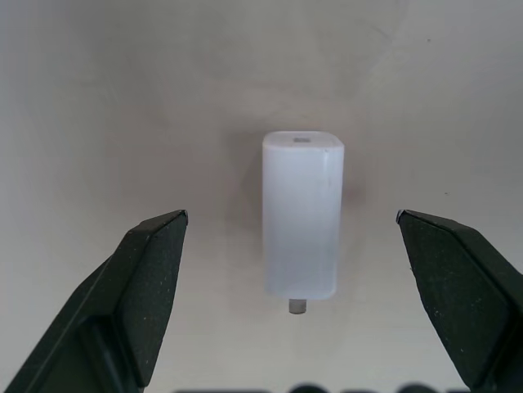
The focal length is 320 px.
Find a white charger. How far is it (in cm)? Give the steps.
Position in the image: (302, 214)
Edges: (262, 222), (339, 222)
Span in the image = 339 - 262 = 77 px
True span ≈ 2.3 cm
Distance from the camera = focal length * true span / span in the image = 320 * 2.3 / 77 = 9.6 cm
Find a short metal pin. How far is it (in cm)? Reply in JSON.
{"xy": [297, 306], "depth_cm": 11.7}
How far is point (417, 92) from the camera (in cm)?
10.9
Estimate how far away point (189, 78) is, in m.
0.11
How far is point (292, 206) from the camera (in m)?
0.09
